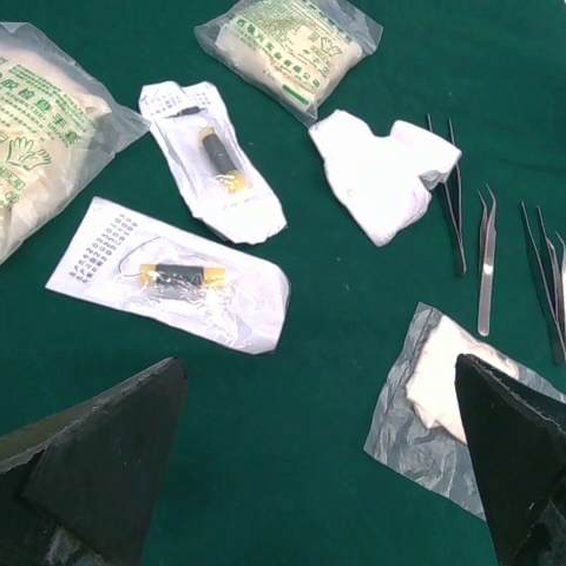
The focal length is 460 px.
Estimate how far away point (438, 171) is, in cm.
31.5
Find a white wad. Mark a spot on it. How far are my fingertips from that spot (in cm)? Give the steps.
Where the fingertips would meet: pixel (320, 363), depth ~ 14.8 cm
White wad: pixel (380, 171), depth ~ 31.0 cm
Forward = object depth - fingertip depth = 31.0 - 14.8 = 16.2 cm
Right of the fingertips ~ 3.1 cm
Down from the fingertips ~ -10.2 cm
Straight-line distance = sqrt(forward**2 + right**2 + down**2) = sqrt(16.2**2 + 3.1**2 + (-10.2)**2) = 19.4 cm
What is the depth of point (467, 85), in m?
0.406
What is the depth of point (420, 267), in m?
0.312
